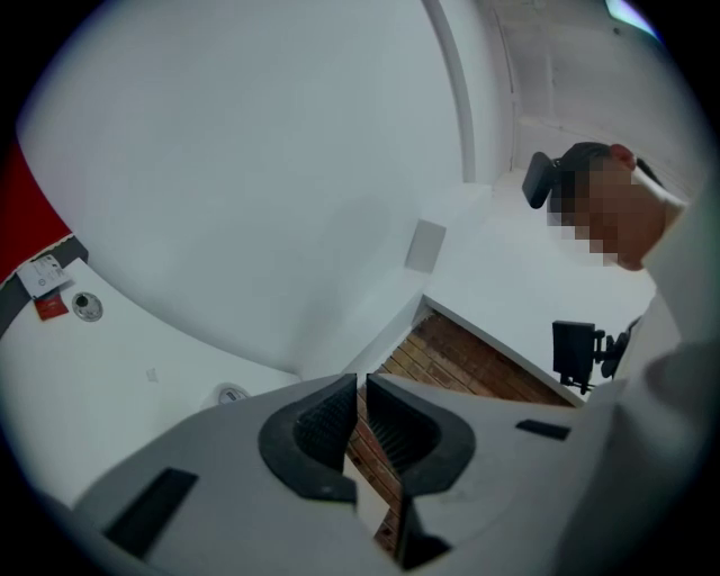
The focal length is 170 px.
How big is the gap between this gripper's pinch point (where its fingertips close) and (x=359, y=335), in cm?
59.1

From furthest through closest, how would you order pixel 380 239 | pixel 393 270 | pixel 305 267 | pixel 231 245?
pixel 393 270, pixel 380 239, pixel 305 267, pixel 231 245

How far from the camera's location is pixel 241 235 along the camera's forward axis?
0.36 metres

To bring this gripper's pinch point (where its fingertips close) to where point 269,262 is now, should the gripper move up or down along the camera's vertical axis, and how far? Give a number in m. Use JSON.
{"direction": "up", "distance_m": 0.130}

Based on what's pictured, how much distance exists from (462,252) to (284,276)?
0.82 m

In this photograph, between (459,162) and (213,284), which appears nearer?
(213,284)

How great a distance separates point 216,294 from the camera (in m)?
0.37

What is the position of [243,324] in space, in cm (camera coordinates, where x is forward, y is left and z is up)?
(46.3, 36.8, -10.9)

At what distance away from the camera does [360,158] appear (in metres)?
0.45

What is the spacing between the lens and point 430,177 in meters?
0.66

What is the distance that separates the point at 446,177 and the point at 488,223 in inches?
14.35

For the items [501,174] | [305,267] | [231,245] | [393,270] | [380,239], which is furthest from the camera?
[501,174]

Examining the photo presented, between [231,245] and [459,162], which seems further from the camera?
[459,162]

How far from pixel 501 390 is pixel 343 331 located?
28.79 inches

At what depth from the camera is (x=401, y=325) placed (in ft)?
2.51

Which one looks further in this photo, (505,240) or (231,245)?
(505,240)

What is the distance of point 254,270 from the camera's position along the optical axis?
1.380 ft

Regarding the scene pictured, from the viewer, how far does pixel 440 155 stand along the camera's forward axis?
2.079 ft

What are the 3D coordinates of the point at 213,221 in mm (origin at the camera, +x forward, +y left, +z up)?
(299, 338, 157)

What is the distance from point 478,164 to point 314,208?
101.7cm

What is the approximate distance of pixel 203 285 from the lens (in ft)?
1.11

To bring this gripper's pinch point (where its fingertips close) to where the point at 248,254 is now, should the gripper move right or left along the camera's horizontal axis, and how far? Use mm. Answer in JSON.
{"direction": "left", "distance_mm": 303}

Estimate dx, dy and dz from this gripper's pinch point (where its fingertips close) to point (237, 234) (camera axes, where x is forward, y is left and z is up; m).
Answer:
(0.242, 0.310, 0.189)

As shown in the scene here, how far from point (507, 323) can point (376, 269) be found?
1.912 ft

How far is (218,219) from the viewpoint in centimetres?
30.6

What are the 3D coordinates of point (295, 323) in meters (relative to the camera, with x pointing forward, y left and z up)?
(0.589, 0.240, -0.123)

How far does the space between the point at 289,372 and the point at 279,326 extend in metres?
0.26
